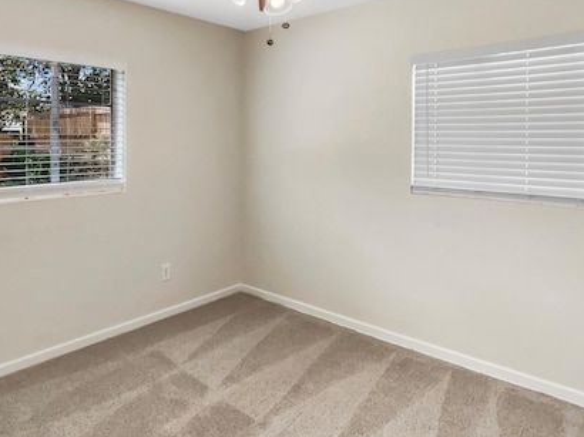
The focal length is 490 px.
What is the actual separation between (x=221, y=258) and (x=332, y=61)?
1.79 meters

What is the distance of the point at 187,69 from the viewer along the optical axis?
12.1ft

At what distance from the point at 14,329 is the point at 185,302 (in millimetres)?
1367

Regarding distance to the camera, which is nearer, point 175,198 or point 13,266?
point 13,266

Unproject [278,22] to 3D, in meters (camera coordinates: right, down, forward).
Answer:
(-0.11, -1.48, 3.81)

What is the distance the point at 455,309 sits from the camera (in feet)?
10.2

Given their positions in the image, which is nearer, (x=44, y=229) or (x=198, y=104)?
(x=44, y=229)

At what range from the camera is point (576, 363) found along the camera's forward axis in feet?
8.83

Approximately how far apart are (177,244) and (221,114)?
1125 mm

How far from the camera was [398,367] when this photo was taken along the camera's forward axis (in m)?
3.00

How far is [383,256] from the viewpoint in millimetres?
3393

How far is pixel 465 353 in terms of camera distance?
121 inches

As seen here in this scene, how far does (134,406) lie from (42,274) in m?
1.05

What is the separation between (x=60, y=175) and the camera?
301 cm

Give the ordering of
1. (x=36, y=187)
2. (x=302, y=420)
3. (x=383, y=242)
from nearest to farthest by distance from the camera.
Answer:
(x=302, y=420)
(x=36, y=187)
(x=383, y=242)

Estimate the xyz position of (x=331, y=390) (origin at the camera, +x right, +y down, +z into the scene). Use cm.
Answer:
(21, 95, 270)

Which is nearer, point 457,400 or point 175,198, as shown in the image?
point 457,400

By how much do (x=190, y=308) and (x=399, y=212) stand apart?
1.79m

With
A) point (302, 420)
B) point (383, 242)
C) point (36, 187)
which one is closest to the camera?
point (302, 420)

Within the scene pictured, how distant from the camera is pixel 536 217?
109 inches

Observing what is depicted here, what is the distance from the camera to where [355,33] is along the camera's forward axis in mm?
3403

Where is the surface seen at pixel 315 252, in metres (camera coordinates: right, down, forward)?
(0.17, 0.27, 3.80)

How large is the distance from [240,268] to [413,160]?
186 centimetres
